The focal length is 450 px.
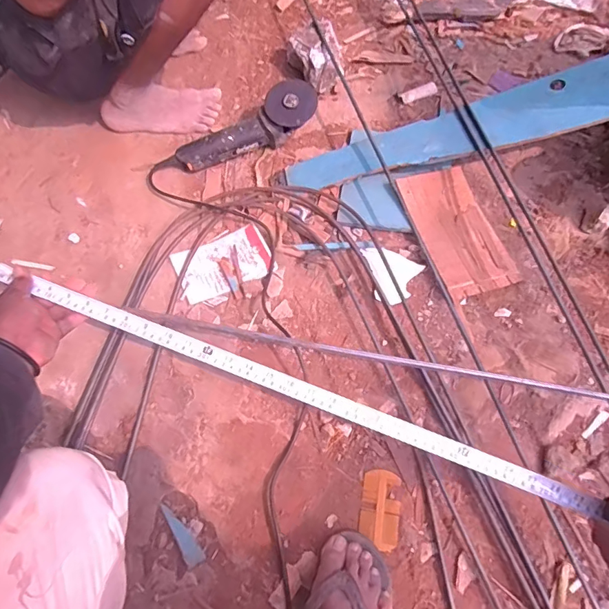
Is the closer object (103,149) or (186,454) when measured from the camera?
(186,454)

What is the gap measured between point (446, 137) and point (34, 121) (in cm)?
83.5

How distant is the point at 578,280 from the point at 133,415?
766 millimetres

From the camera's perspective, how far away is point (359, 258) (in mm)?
804

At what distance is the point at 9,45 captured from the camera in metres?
0.716

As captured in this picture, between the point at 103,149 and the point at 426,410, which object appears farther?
the point at 103,149

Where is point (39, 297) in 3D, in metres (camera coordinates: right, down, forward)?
(-0.308, -0.008, 0.519)

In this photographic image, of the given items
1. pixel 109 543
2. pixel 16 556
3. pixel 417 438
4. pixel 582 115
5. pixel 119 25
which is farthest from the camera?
pixel 582 115

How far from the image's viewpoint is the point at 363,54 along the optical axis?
0.992 meters

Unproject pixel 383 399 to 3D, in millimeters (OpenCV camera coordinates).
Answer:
(123, 149, 696)

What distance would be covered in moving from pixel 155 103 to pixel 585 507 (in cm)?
94.5

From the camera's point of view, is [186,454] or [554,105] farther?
[554,105]

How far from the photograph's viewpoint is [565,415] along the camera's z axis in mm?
668

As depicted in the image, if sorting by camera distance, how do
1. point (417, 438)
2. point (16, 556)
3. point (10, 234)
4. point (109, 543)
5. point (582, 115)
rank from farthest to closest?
point (10, 234) → point (582, 115) → point (417, 438) → point (109, 543) → point (16, 556)

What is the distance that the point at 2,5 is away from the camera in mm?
684

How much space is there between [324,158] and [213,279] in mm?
321

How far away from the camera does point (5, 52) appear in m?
0.728

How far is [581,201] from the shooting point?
2.651 feet

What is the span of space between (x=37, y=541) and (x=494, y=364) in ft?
2.063

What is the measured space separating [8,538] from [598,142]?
106.1cm

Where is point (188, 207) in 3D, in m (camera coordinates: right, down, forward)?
(-0.222, -0.186, 0.853)

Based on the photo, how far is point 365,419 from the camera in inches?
19.42

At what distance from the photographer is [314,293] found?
0.791 metres
